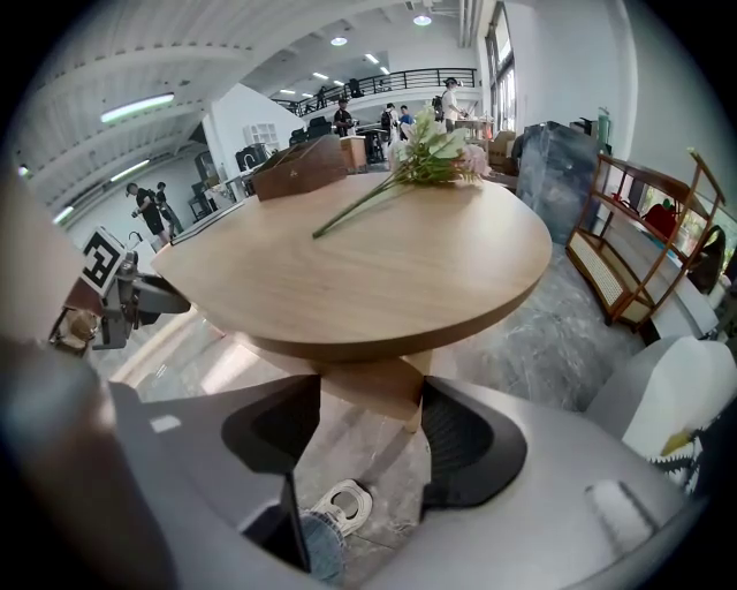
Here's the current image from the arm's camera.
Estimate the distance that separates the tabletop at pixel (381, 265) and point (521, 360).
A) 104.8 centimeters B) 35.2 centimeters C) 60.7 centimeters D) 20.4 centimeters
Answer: C
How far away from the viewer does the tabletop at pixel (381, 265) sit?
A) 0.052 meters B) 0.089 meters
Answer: B
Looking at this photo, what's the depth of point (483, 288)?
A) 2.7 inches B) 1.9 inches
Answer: A
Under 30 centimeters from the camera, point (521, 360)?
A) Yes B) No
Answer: B
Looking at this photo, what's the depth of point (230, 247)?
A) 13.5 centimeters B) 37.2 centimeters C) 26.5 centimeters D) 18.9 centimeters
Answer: A
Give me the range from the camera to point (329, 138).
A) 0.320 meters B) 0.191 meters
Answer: A
